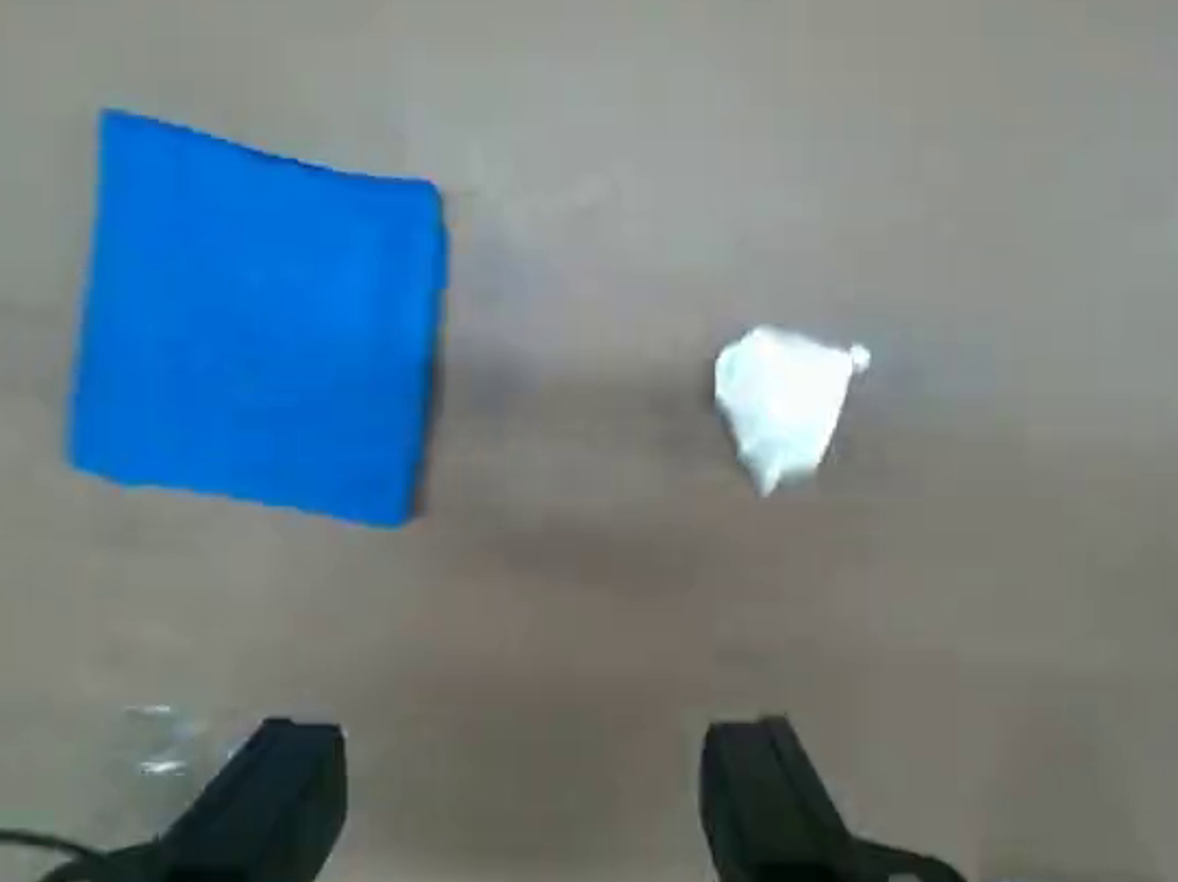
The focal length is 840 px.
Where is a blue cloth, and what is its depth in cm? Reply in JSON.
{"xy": [264, 298], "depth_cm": 43.3}
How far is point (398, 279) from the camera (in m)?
0.435
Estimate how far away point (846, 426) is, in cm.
48.6
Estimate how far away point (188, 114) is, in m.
0.444
